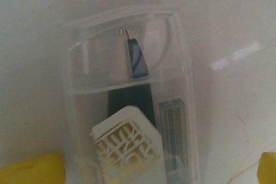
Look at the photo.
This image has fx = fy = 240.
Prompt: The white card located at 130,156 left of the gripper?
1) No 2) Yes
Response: 2

